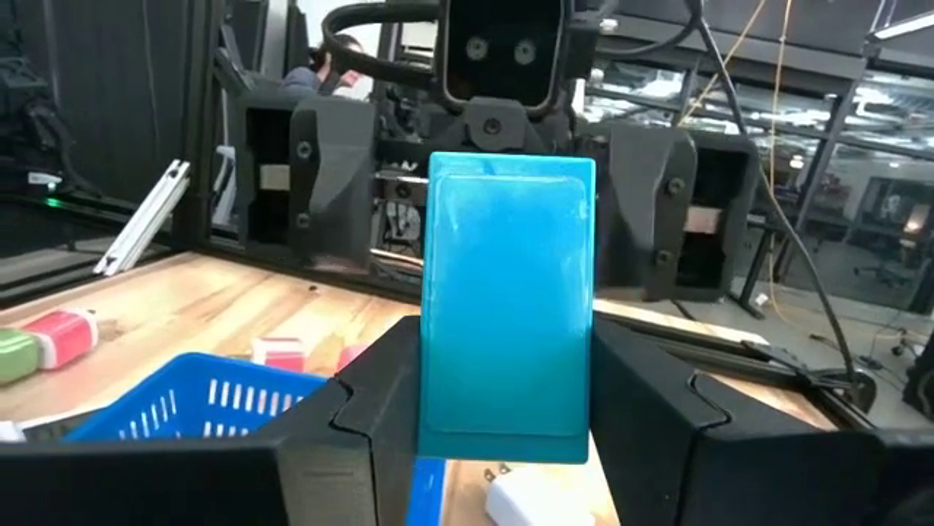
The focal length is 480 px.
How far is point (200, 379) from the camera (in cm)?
25.9
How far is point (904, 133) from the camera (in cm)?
394.1
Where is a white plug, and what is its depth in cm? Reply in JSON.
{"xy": [527, 498], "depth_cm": 25.2}
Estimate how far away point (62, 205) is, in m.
0.600
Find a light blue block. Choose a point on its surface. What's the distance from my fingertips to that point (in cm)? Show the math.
Where the fingertips would meet: pixel (511, 339), depth ≈ 10.9 cm
Light blue block: pixel (507, 285), depth ≈ 9.4 cm
Ahead = object depth − fingertip depth = 9.4 − 10.9 = -1.5 cm
Right of the fingertips ≈ -0.2 cm
Down from the fingertips ≈ -1.3 cm
Total distance = √(ahead² + right² + down²) = √((-1.5)² + (-0.2)² + (-1.3)²) = 2.0 cm
